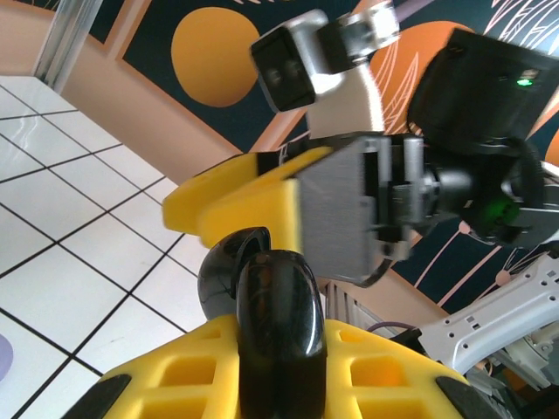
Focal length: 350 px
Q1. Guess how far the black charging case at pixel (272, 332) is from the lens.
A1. Around 6.8 centimeters

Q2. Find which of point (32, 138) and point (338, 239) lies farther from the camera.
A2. Point (32, 138)

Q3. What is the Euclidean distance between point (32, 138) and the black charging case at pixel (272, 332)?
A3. Around 57.4 centimeters

